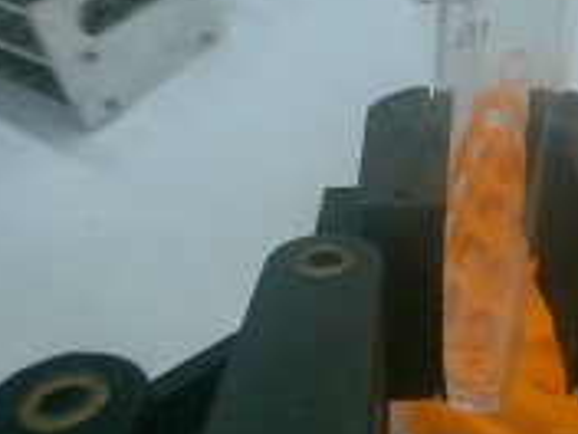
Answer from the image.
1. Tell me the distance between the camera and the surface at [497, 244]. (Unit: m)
roughly 0.081 m
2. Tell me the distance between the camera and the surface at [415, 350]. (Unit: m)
roughly 0.079 m
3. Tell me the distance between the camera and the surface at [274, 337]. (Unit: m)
roughly 0.065 m
